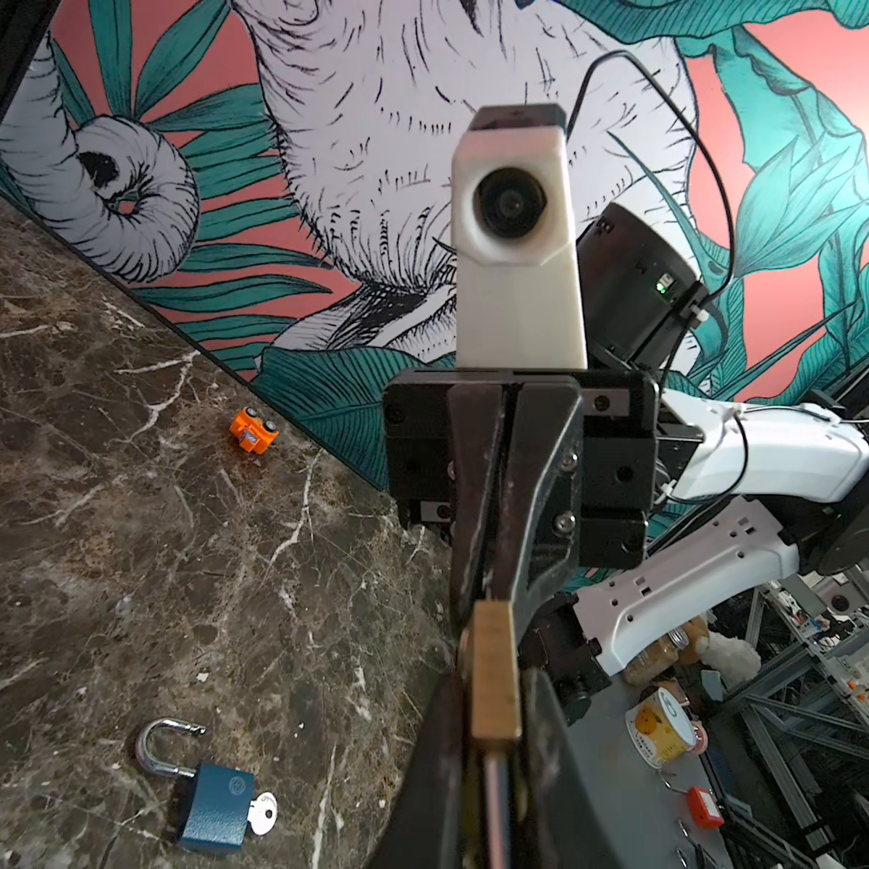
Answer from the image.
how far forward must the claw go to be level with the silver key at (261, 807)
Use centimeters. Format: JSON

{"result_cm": 11.0}

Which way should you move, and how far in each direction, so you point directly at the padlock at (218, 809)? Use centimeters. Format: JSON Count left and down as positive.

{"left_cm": 15.4, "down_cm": 22.4}

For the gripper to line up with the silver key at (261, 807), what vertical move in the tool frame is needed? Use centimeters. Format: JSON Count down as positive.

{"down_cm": 25.0}

